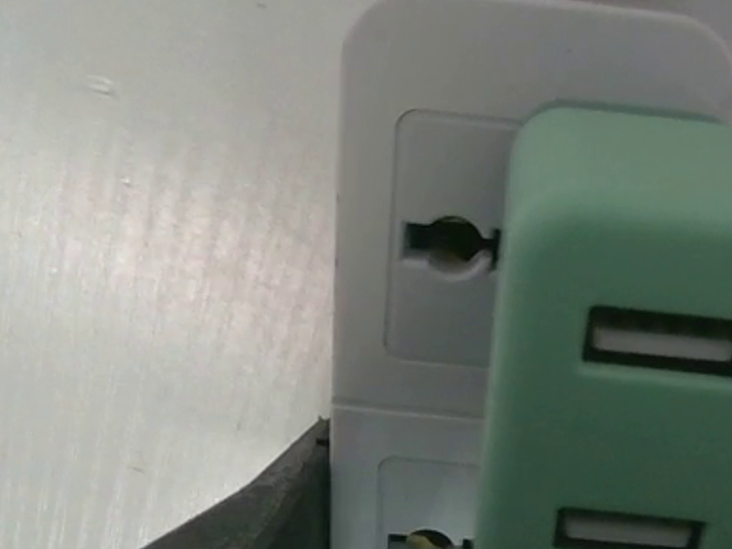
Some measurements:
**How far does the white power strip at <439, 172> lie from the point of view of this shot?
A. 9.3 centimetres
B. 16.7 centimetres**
A. 9.3 centimetres

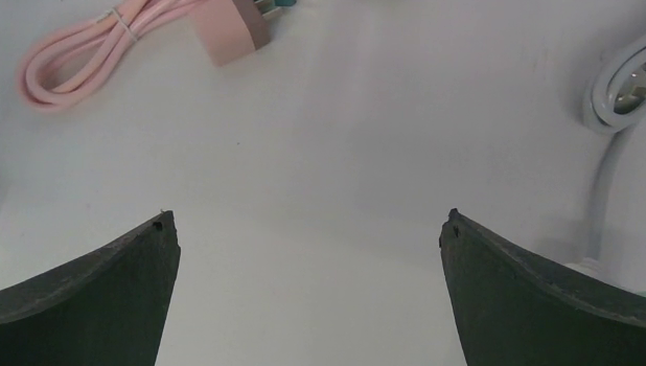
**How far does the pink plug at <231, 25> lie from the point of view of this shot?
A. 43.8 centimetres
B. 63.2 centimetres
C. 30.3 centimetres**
C. 30.3 centimetres

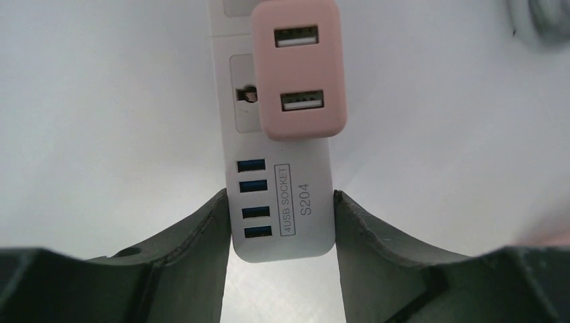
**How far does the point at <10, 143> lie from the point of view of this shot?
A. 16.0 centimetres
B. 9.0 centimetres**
A. 16.0 centimetres

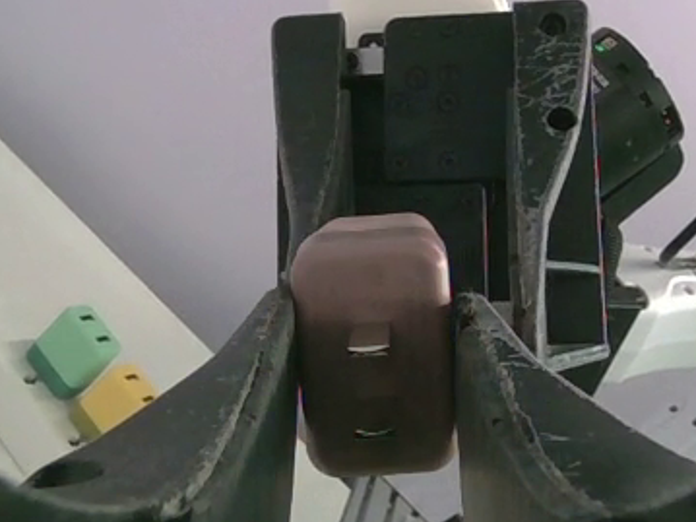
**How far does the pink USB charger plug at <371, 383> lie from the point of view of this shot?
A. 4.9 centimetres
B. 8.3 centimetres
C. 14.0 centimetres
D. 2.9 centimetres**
C. 14.0 centimetres

